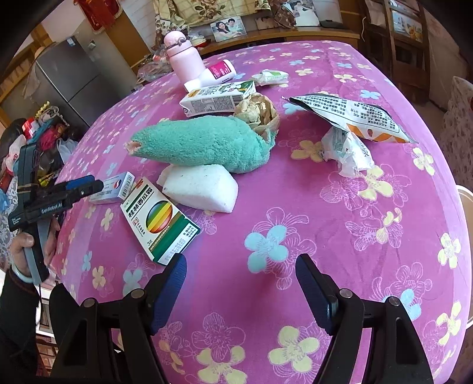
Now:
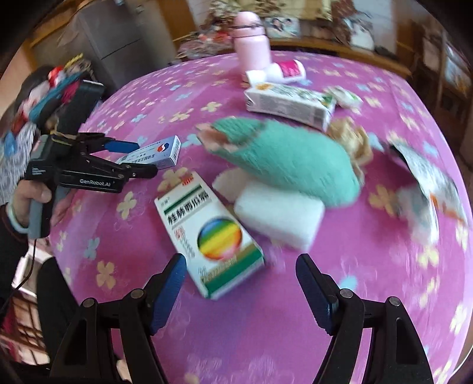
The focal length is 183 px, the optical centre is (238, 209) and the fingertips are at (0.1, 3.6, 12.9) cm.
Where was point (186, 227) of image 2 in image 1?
[139, 216]
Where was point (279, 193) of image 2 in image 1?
[188, 170]
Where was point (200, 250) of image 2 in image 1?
[147, 228]
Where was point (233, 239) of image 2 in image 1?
[167, 213]
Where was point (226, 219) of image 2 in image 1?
[162, 201]
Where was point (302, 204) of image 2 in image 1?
[203, 172]
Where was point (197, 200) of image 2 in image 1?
[145, 195]
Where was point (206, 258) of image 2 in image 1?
[151, 233]
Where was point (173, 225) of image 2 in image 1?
[132, 217]
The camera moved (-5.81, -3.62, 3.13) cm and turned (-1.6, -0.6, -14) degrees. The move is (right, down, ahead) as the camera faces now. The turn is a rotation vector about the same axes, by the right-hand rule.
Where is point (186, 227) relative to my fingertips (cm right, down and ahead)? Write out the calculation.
Match in image 1: (139, 216)
Lens distortion: too large to triangulate
Depth ≈ 13.9 cm
Right of the camera ≈ -4.1 cm
Down from the camera ≈ 1.4 cm
From the fingertips = (right, down, depth) − fingertips = (-4.1, 1.4, 13.9) − (0.1, 3.6, 12.9) = (-4.2, -2.2, 1.0) cm
Would closing now pinch that exact spot? no
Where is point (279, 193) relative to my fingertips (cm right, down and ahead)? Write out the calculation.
Match in image 1: (188, 170)
Lens distortion: small
Without the rotation = (188, 170) rotated by (1.6, 0.6, 14) degrees = (201, 154)
Disparity in x = 201 − 279 = -78 px
Pixels from centre = 201 − 238 = -37 px
Depth = (focal length × move right − pixels from centre × move ahead) / disparity = (183 × (-5.81) − (-37) × 3.13) / (-78) = (-1063.23 − (-115.81)) / (-78) = -947.42 / (-78) = 12.1 cm
Right of the camera = (x − centre x) × depth / focal length = (279 − 238) × 12.1 / 183 = 2.7 cm
Down from the camera = (y − centre y) × depth / focal length = (193 − 209) × 12.1 / 183 = -1.1 cm
From the fingertips = (right, down, depth) − fingertips = (2.7, -1.1, 12.1) − (0.1, 3.6, 12.9) = (2.6, -4.7, -0.8) cm
Would closing now pinch that exact spot? no
